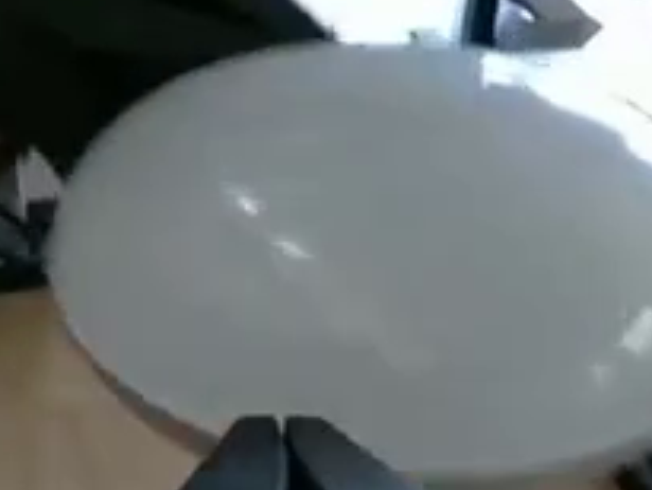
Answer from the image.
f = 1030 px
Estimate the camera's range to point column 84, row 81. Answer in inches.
It's roughly 8.3 in from the lens.
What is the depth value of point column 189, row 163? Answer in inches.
Approximately 5.6 in.
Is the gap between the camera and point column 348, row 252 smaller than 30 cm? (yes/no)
yes
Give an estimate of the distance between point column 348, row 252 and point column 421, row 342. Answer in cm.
Just about 1.6 cm.
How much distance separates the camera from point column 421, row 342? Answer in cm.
It's about 12.5 cm away.
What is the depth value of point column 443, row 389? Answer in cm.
Roughly 12.2 cm from the viewpoint.
